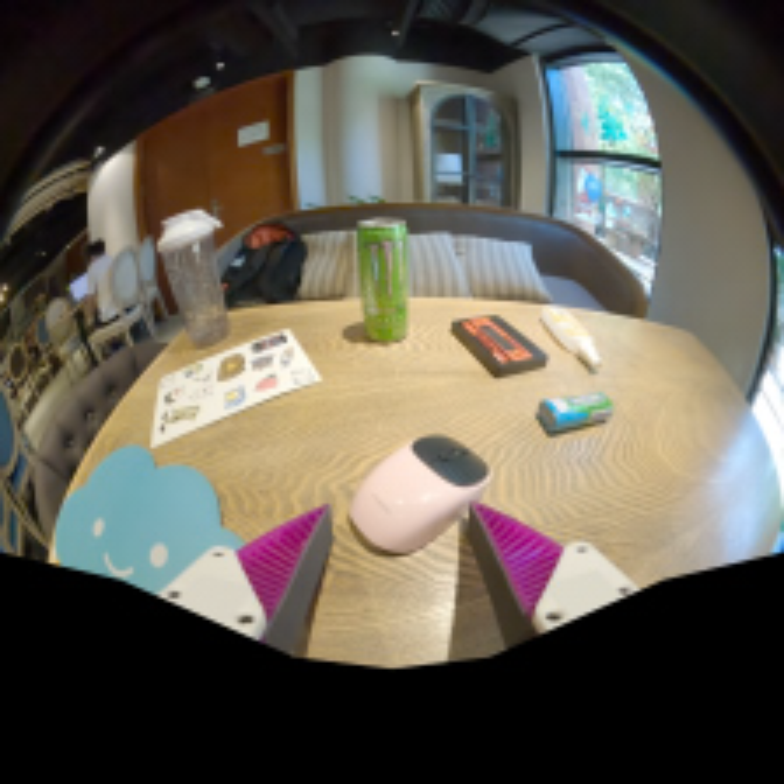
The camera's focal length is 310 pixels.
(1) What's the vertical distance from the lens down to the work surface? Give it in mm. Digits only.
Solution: 195
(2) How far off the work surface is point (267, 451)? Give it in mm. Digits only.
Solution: 0
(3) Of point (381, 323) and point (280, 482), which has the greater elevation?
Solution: point (381, 323)
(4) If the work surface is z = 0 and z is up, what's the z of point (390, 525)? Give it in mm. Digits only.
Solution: 23
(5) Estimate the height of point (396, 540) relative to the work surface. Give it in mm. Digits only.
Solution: 16
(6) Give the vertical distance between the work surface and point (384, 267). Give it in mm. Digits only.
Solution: 101
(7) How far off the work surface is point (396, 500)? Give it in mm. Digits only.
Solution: 30
